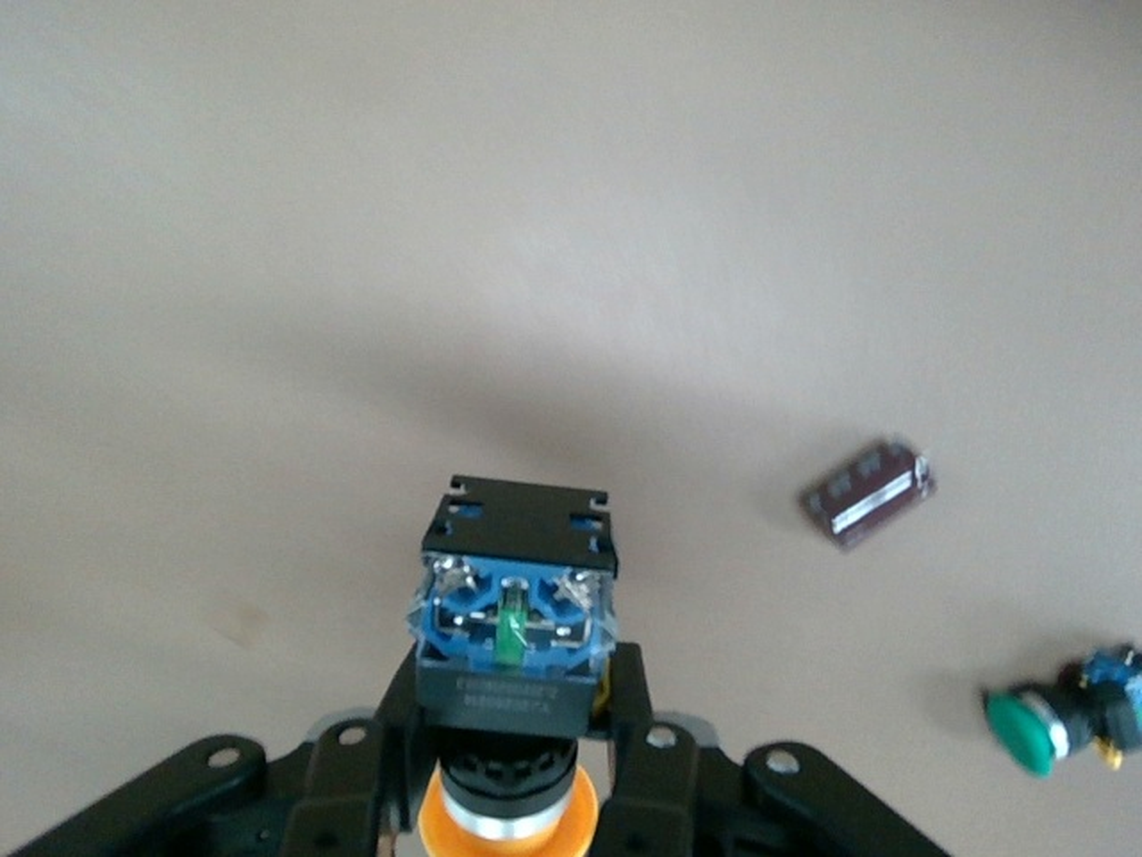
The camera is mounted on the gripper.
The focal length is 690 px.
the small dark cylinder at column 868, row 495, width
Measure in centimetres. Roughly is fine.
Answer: My estimate is 3 cm.
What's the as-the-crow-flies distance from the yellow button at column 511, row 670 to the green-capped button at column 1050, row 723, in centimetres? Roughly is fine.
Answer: About 31 cm.
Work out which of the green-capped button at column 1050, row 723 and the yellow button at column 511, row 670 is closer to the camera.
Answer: The nearer one is the yellow button.
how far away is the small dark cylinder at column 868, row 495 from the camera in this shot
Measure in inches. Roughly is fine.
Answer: It's about 12 in away.
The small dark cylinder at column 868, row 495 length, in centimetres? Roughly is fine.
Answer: It's 6 cm long.
